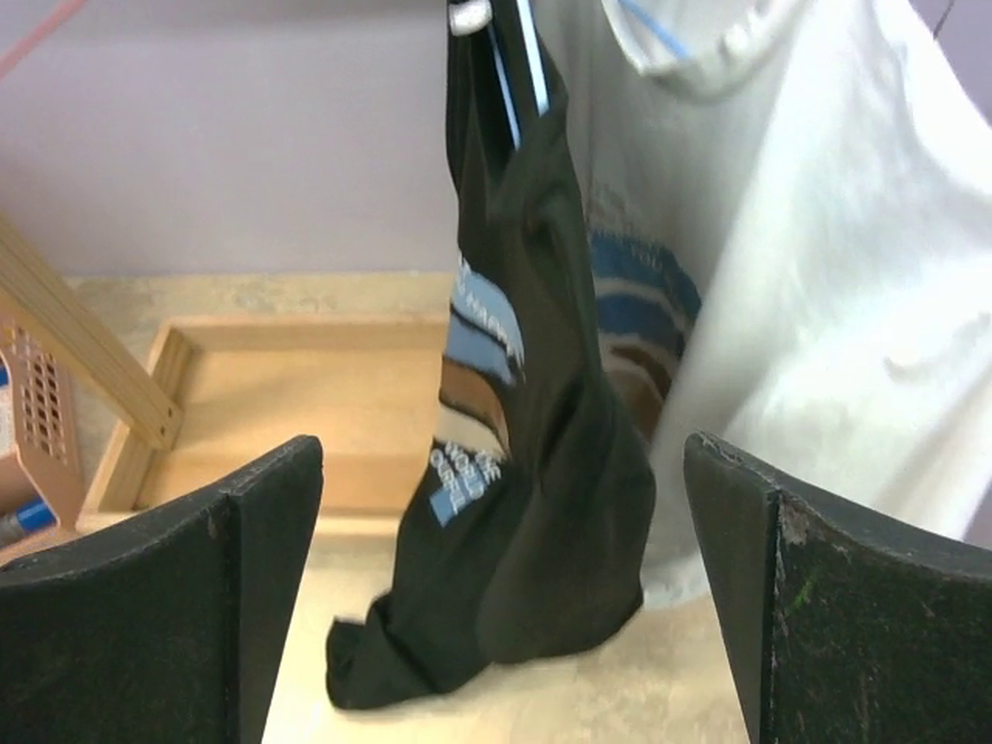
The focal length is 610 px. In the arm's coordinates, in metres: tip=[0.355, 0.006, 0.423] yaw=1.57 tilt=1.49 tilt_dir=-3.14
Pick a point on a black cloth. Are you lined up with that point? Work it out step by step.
Black cloth: pixel (515, 574)
Where the gripper would land if it went straight down: (535, 647)
Gap right in the picture ≈ -0.007 m
Gap up in the picture ≈ 0.022 m
Picture right, in the arm's axes = (cos(yaw), sin(yaw)) = (cos(1.57), sin(1.57)) = (0.001, 1.000)
Picture up, in the arm's axes = (-sin(yaw), cos(yaw)) = (-1.000, 0.001)
Move = gap right * picture right + gap up * picture up = -0.007 * (0.001, 1.000) + 0.022 * (-1.000, 0.001) = (-0.022, -0.007) m
Target = tip + move = (0.355, 0.006) + (-0.022, -0.007) = (0.333, -0.001) m
Length of the move = sqrt((-0.022)^2 + (-0.007)^2) = 0.023 m
Lined up (within 0.02 m)? 0.023 >= 0.02, so no
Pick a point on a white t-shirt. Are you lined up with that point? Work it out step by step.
White t-shirt: pixel (786, 179)
Where the gripper would land if it went straight down: (535, 647)
Gap right in the picture ≈ 0.108 m
Gap up in the picture ≈ 0.122 m
Picture right, in the arm's axes = (cos(yaw), sin(yaw)) = (cos(1.57), sin(1.57)) = (0.001, 1.000)
Picture up, in the arm's axes = (-sin(yaw), cos(yaw)) = (-1.000, 0.001)
Move = gap right * picture right + gap up * picture up = 0.108 * (0.001, 1.000) + 0.122 * (-1.000, 0.001) = (-0.122, 0.108) m
Target = tip + move = (0.355, 0.006) + (-0.122, 0.108) = (0.233, 0.114) m
Length of the move = sqrt((-0.122)^2 + 0.108^2) = 0.163 m
Lined up (within 0.02 m)? 0.163 >= 0.02, so no
